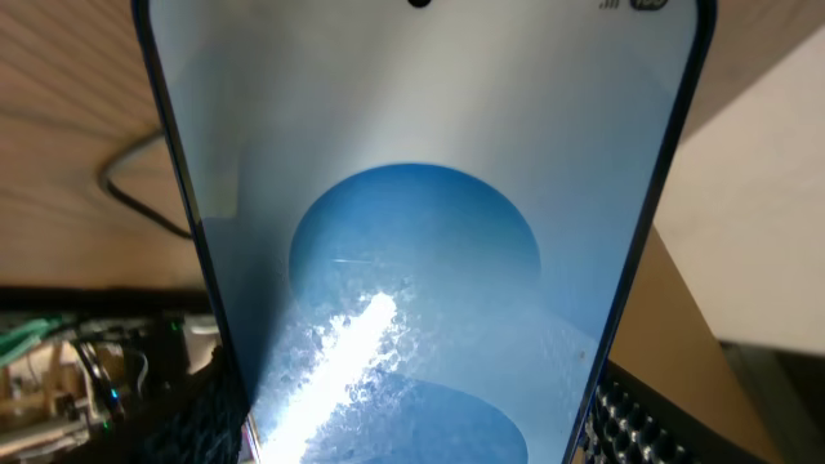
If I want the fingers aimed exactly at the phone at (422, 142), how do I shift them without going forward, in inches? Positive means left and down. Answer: (-0.1, -2.2)
